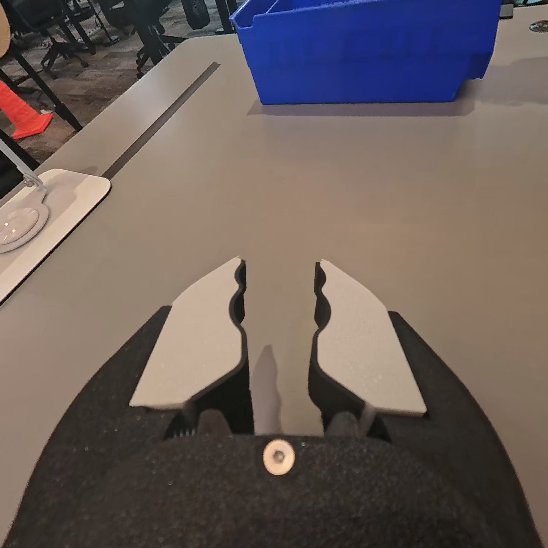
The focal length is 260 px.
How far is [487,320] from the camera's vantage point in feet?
0.58

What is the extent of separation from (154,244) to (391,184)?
26.6 cm

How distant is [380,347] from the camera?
3.02 inches

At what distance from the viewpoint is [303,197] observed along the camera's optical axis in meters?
0.28

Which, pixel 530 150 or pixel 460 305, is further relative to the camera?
pixel 530 150

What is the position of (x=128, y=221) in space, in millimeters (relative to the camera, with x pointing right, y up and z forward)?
(-179, 64, 324)

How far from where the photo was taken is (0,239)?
1.117 ft

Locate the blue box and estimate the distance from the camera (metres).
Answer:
[366, 60], 0.307 metres

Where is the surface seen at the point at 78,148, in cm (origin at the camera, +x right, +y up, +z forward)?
(-33.3, 21.3, 45.6)

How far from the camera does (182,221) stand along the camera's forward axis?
0.30 m

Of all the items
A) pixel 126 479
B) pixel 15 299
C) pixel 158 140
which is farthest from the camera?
pixel 158 140

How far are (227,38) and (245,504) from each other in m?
0.79

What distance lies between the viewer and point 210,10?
338.2 cm

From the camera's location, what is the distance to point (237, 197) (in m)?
0.30

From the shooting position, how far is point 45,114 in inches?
103.02

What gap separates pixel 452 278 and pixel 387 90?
10.59 inches

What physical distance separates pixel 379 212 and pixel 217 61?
51.2 centimetres

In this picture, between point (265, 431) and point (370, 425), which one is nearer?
point (370, 425)
